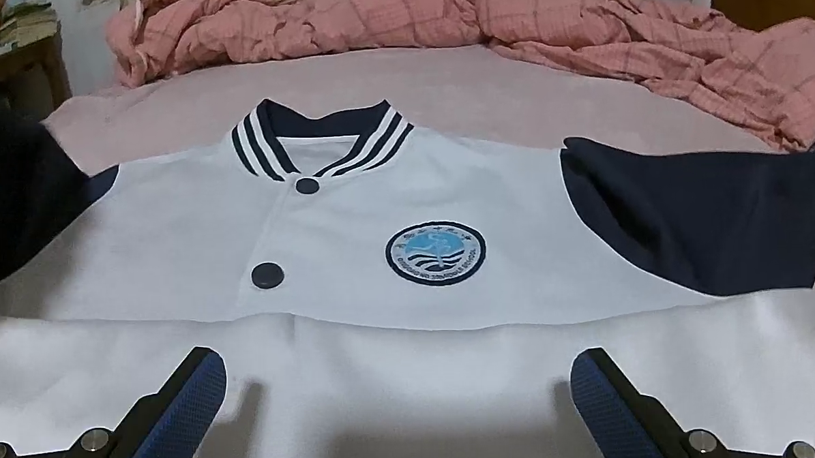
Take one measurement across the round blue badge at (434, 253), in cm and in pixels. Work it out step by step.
Physical span ~ 5.7 cm
Edges: (387, 253), (483, 253)
Apparent span = 483 - 387 = 96 px
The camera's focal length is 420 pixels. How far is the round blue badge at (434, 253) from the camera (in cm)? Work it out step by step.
Distance from the camera = focal length * physical span / apparent span = 420 * 5.7 / 96 = 24.9 cm
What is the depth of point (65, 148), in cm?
48.7
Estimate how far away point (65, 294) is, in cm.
20.9
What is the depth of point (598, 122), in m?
0.47
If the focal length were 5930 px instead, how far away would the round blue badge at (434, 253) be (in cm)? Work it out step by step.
Distance from the camera = focal length * physical span / apparent span = 5930 * 5.7 / 96 = 352.1 cm
